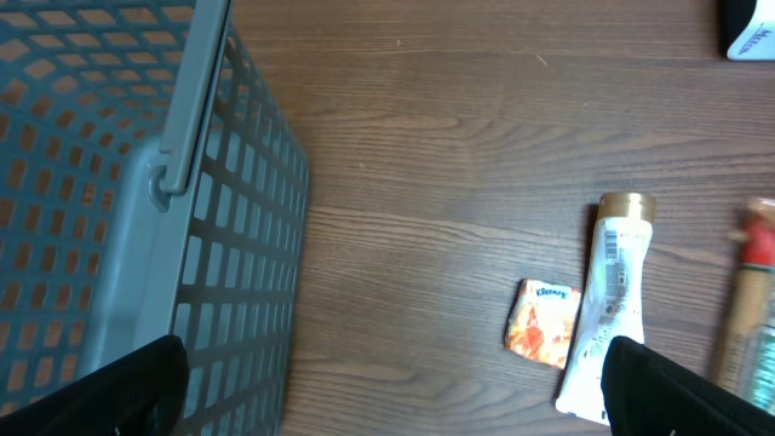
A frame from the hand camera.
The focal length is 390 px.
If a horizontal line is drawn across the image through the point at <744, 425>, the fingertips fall above it.
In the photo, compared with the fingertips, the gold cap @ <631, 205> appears higher.
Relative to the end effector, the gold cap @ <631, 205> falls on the right.
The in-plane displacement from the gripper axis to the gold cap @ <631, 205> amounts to 224 mm to the right and 75 mm down.
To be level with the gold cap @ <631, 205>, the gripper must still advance 259 mm.
